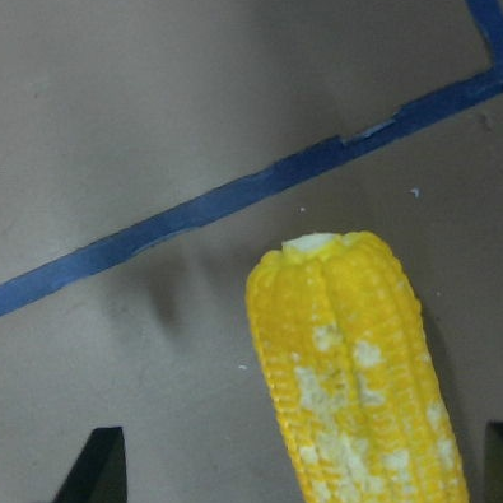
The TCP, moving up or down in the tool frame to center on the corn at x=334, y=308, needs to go 3.6 centimetres up.
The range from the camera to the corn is 15.8 centimetres.
